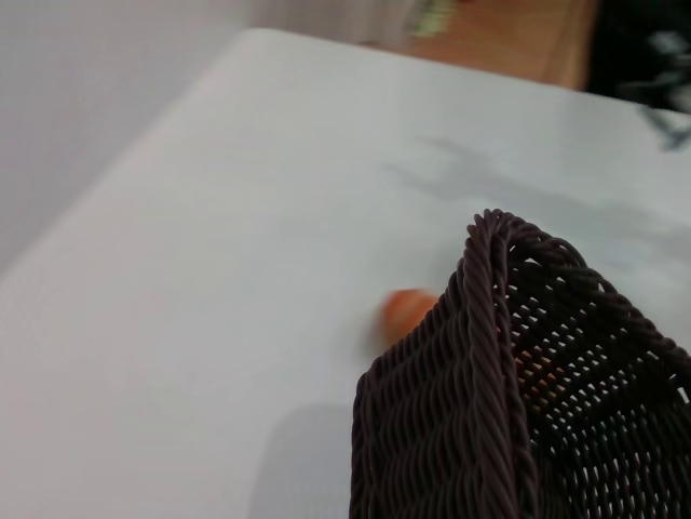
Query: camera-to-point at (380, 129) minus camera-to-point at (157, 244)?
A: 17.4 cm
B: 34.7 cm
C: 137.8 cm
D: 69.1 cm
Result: A
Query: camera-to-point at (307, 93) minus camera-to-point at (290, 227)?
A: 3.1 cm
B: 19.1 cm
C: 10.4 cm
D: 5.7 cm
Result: B
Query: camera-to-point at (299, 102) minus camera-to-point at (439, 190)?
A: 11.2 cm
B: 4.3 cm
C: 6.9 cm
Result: A
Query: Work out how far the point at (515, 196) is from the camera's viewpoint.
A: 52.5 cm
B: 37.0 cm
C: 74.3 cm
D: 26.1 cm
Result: C
